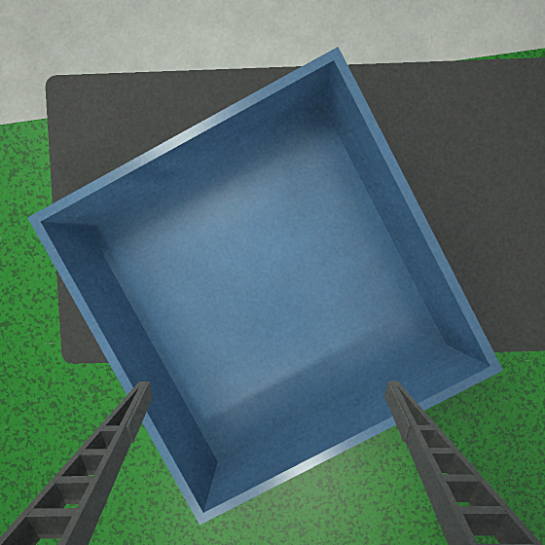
Projected onto the approach axis, the distance from the fingertips to pixel (68, 439) comes to 10.2 centimeters.
The end effector reaches pixel (401, 132) with its fingertips after moving 12.7 centimeters to the right, 10.4 centimeters up and 21.6 centimeters forward.
In its own frame, the gripper should go toward pixel (68, 439) by 20.3 centimeters to the left and 17.5 centimeters down.
In this image, pixel (175, 356) sits on the gripper's left.
Along where the gripper points, the separation between its tips and the bin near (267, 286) is 15.7 centimeters.
